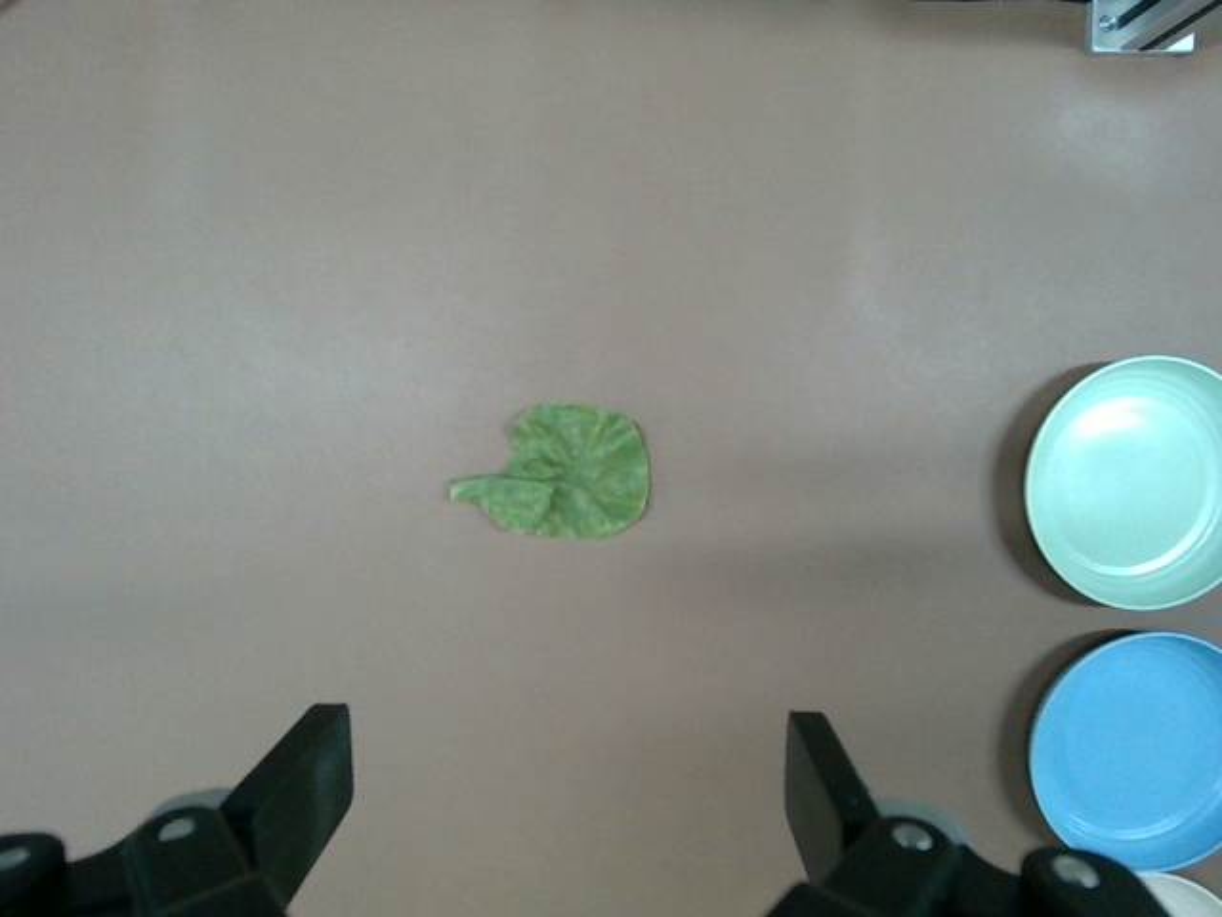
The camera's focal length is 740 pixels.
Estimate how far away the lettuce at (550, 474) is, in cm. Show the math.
True size ≈ 9.9 cm
Edge pixels: (546, 536), (555, 406)
Apparent size = √((555 − 546)² + (536 − 406)²) = 130 px
Distance = focal length × true size ÷ apparent size = 740 × 9.9 ÷ 130 = 56.4 cm
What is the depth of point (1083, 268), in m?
0.584
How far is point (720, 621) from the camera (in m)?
0.580
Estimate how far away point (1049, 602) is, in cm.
59.6
